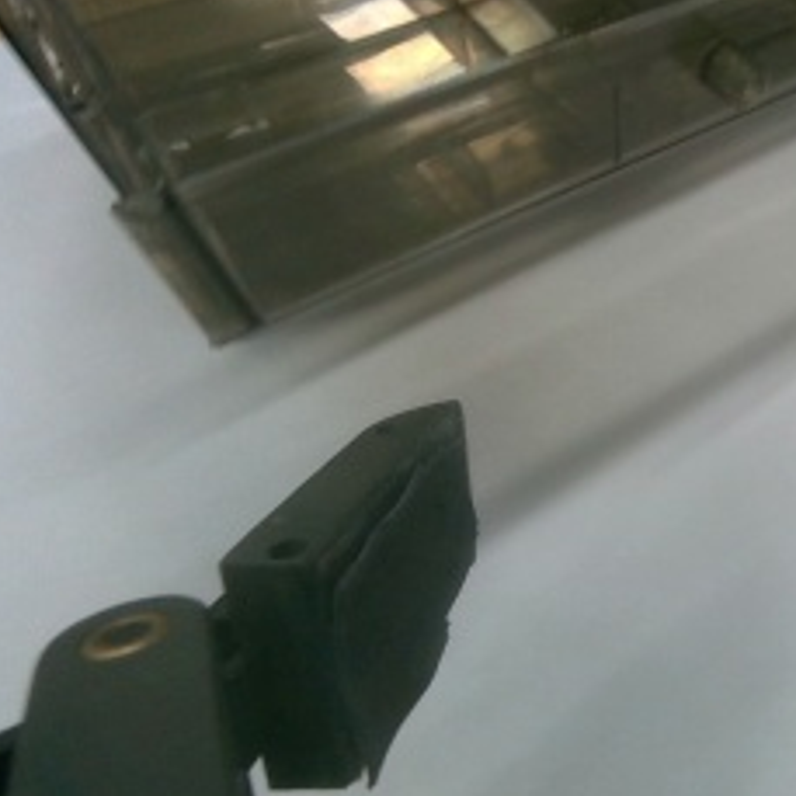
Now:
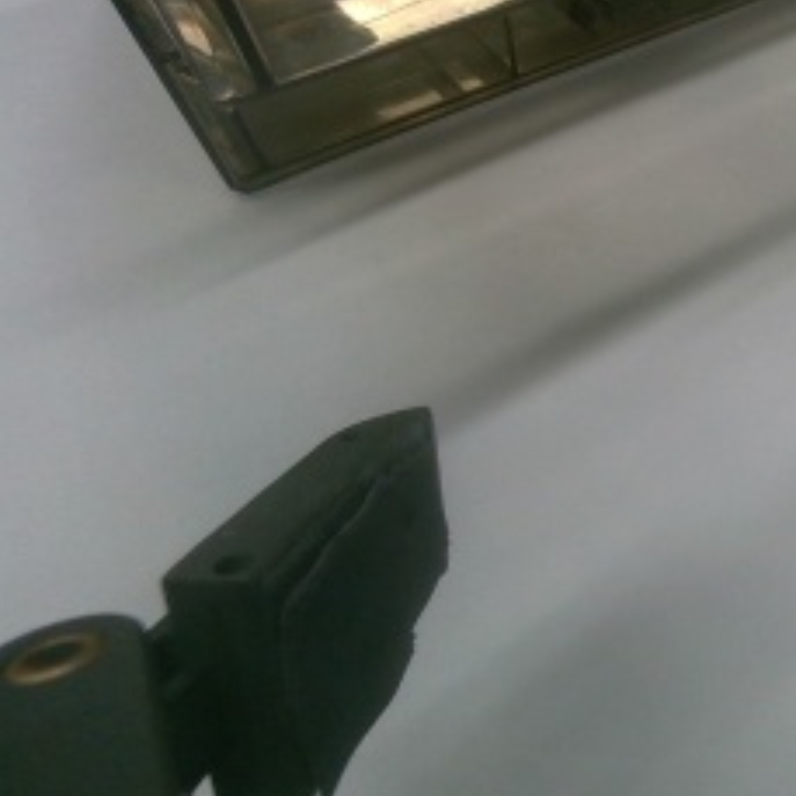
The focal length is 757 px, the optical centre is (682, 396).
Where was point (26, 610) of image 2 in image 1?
hidden
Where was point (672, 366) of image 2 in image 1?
[638, 514]
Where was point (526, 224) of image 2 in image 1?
[500, 366]
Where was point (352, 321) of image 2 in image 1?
hidden
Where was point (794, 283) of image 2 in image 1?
[754, 423]
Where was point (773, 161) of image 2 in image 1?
[735, 295]
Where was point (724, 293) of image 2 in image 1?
[688, 436]
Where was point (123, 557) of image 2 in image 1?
hidden
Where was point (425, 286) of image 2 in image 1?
hidden
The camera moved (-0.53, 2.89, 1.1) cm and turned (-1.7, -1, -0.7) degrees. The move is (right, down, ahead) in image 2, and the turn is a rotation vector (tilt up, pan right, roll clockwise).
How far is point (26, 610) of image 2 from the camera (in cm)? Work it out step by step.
Match in image 1: hidden, so can't triangulate
Estimated depth: about 13.3 cm
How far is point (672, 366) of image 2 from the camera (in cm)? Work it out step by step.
Match in image 1: (638, 514)
Lens distortion: small
With the camera's turn undone = (638, 514) rotated by (1.7, 1, 0.7) degrees = (650, 491)
Parallax in y = 491 - 366 = 125 px
Pixels from centre = 491 - 396 = 95 px
Depth = (focal length * move down - pixels from centre * move ahead) / parallax = (757 * 2.89 - 95 * 1.1) / 125 = (2187.73 - 104.5) / 125 = 2083.23 / 125 = 16.7 cm
